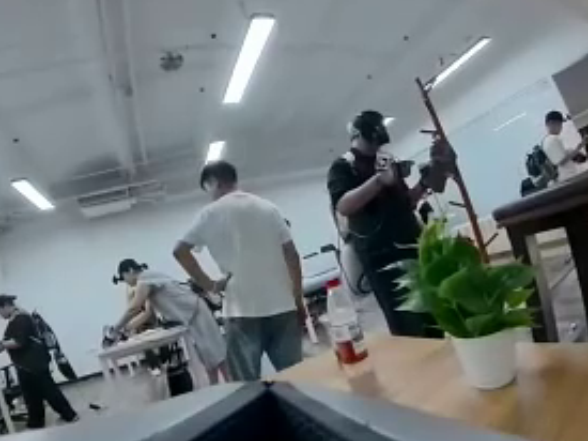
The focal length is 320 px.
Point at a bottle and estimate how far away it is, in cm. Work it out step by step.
Location: (349, 341)
Edge pixels: (331, 281), (354, 362)
Size in the image = √((354 - 331)² + (362 - 281)²) = 84 px
Real size ≈ 18.6 cm
Depth = focal length × real size / size in the image = 320 × 18.6 / 84 = 70.9 cm
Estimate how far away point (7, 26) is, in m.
2.22
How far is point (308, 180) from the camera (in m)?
7.09
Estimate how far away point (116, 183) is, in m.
5.92
